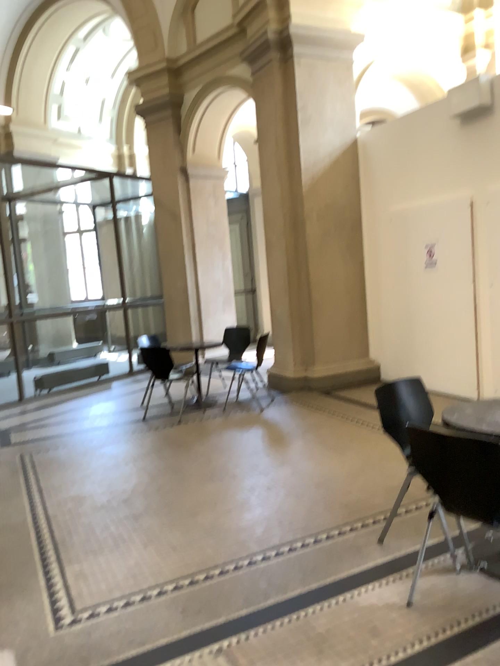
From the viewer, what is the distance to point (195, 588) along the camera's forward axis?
2.66m

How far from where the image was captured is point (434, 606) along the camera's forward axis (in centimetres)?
235

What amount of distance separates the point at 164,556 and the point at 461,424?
1.69 meters

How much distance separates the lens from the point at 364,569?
2664 millimetres

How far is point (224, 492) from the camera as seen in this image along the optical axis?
380 cm

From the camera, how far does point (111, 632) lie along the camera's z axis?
2.37 m

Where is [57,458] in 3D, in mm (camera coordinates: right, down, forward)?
(-1681, 1102, 4797)

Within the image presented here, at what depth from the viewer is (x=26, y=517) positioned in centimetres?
361

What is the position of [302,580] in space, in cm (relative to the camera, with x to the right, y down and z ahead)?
(24, 119, 264)

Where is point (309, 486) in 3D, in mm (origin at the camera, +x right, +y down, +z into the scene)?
(400, 1058, 3758)

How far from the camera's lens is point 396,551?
280cm

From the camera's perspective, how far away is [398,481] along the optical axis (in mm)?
3764

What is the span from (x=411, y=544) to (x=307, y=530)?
578 mm

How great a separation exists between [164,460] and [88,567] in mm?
1654

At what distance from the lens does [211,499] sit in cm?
368
